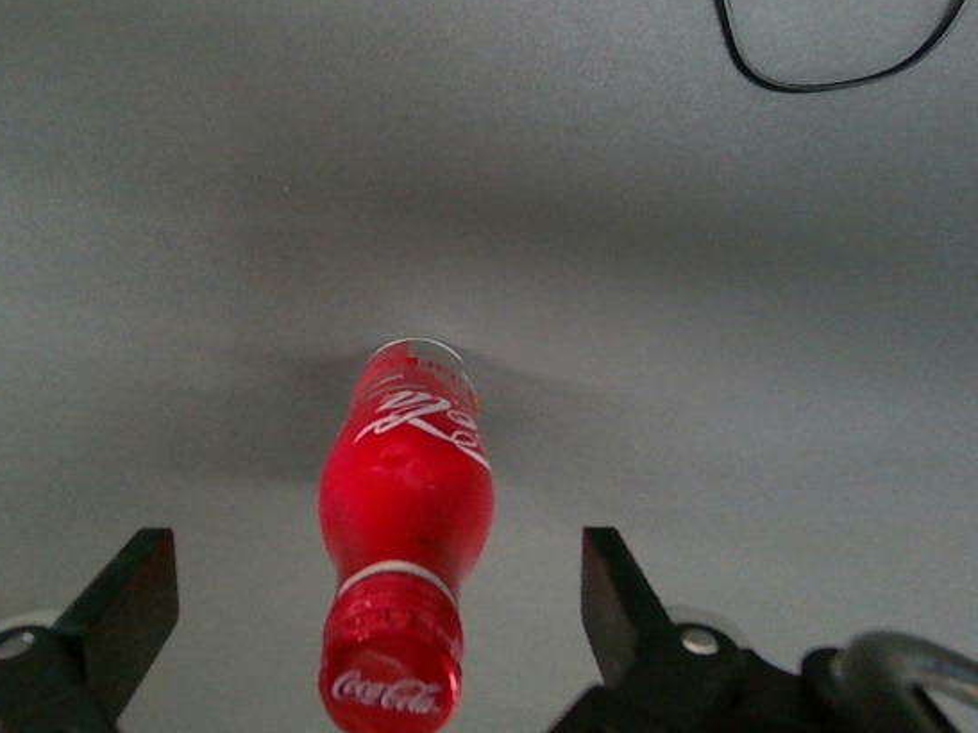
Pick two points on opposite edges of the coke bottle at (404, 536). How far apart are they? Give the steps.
Real span ≈ 4.2 cm
Opposite edges: (322, 536), (487, 536)
Apparent span = 487 − 322 = 165 px
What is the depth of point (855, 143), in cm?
29.1
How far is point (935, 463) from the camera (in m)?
0.31
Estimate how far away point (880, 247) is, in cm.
29.8
